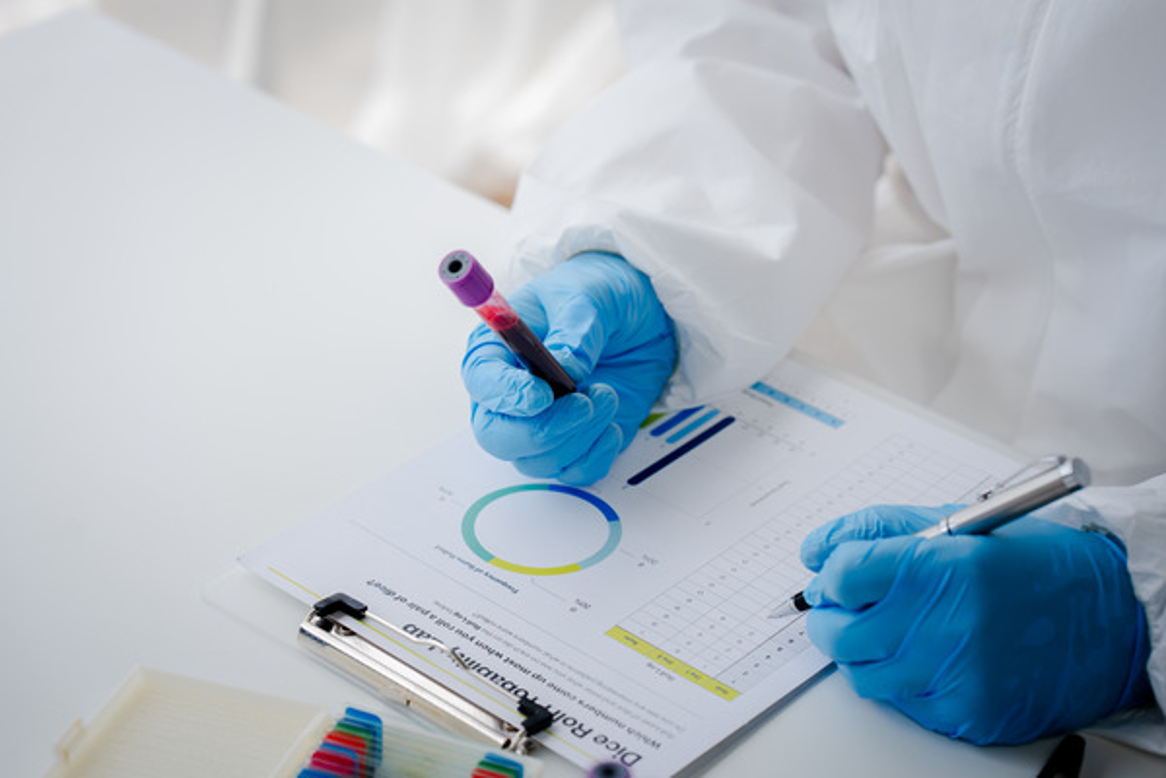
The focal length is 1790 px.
The blood collection tube @ (502, 318) is how far from the camera?
=> 66.0 centimeters
The surface at (784, 565) — depth?
=> 67.9 centimeters
What distance is there between the clipboard @ (374, 664) and the blood collection tube @ (502, 318)?
=> 13.4 centimeters
the depth at the silver pen @ (992, 508)?
=> 61.4 centimeters
farther from camera: the white paper document than the surface at (957, 35)? (yes/no)
=> no
what is distance of the surface at (762, 504) to the camera
=> 70.8 centimeters
please estimate depth for the clipboard
=> 62.6 centimeters
